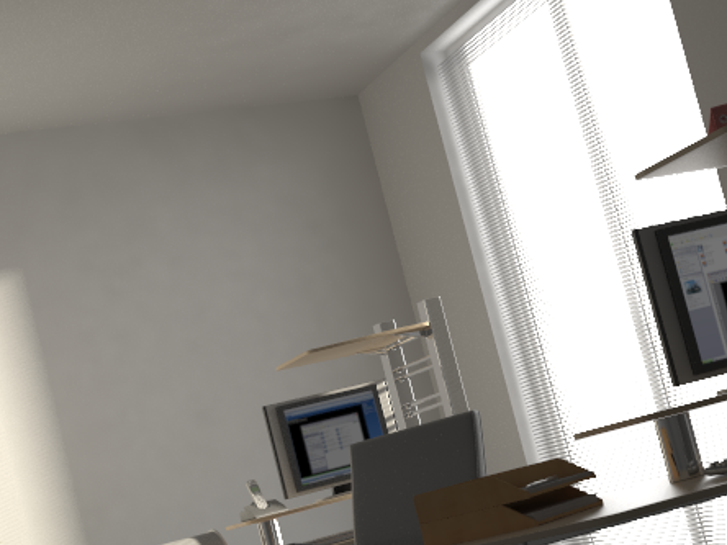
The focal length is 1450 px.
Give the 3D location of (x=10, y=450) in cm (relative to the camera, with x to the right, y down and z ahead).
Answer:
(-162, 83, 694)

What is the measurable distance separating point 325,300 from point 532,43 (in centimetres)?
194

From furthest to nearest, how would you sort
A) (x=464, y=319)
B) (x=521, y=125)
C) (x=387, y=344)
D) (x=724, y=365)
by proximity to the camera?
(x=464, y=319) > (x=521, y=125) > (x=387, y=344) > (x=724, y=365)

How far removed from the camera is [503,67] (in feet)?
22.3

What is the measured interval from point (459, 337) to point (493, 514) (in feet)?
15.1

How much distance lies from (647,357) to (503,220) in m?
1.16

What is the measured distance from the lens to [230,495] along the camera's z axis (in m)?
7.27

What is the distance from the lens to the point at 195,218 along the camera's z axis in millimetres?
7546

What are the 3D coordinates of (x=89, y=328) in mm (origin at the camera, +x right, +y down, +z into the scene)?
(-1312, 274, 7217)

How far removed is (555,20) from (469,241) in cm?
134

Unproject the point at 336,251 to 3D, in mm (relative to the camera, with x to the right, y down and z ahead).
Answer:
(-138, -111, 7795)

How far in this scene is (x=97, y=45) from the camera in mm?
6357

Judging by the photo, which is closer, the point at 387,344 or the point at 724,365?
the point at 724,365

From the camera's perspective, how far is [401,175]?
7.73m

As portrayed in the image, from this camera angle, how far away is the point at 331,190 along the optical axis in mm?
7865

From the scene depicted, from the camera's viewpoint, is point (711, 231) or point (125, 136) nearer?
point (711, 231)

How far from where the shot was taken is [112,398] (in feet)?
23.5

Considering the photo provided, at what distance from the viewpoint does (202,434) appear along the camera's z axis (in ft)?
23.9

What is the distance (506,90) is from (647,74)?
994mm

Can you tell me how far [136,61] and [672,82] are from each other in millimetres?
2453

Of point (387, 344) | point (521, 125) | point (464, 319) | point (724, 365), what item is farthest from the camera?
point (464, 319)

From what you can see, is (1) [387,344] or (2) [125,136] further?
(2) [125,136]

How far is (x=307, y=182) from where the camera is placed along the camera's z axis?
308 inches
